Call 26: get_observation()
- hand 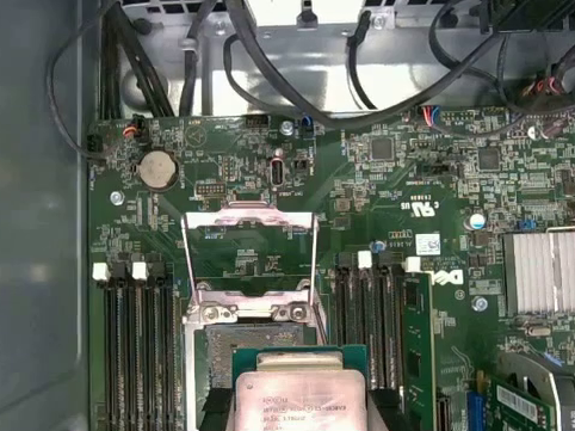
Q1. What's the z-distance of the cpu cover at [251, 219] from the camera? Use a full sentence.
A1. The range from the camera to the cpu cover at [251, 219] is 25.1 centimetres.

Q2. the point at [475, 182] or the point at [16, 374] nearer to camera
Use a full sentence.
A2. Depth-wise, of the point at [475, 182] and the point at [16, 374], the nearer is the point at [16, 374].

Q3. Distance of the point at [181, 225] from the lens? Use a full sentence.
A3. Measured from the camera, the point at [181, 225] is 24.6 centimetres away.

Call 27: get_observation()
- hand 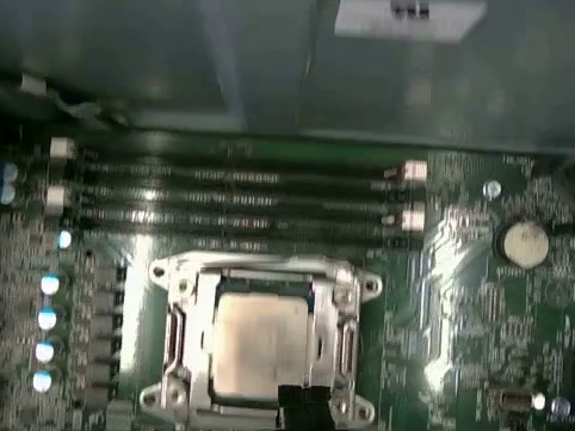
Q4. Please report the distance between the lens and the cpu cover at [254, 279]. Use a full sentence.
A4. The estimated depth of the cpu cover at [254, 279] from the camera is 20.6 centimetres.

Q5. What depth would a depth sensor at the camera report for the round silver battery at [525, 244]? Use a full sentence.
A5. The camera is separated from the round silver battery at [525, 244] by 20.8 centimetres.

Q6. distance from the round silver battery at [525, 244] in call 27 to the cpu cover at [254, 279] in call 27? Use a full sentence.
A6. Between the round silver battery at [525, 244] in call 27 and the cpu cover at [254, 279] in call 27, the distance is 11.9 centimetres.

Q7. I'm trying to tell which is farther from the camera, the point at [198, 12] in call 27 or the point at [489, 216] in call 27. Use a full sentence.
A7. Of the pair the point at [198, 12] in call 27 and the point at [489, 216] in call 27, the one farther out is the point at [489, 216] in call 27.

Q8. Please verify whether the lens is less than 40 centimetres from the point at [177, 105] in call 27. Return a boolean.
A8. True

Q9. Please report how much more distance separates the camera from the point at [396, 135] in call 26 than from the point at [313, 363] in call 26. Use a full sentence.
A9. The depth of the point at [396, 135] in call 26 minus the depth of the point at [313, 363] in call 26 comes out to 10.3 centimetres.

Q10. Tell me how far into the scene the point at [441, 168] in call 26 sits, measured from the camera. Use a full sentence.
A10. The depth of the point at [441, 168] in call 26 is 25.2 centimetres.

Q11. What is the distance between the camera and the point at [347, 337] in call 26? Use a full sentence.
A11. In camera coordinates, the point at [347, 337] in call 26 has a depth of 24.9 centimetres.

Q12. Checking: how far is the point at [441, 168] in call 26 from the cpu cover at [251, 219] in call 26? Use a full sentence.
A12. The point at [441, 168] in call 26 and the cpu cover at [251, 219] in call 26 are 10.4 centimetres apart.

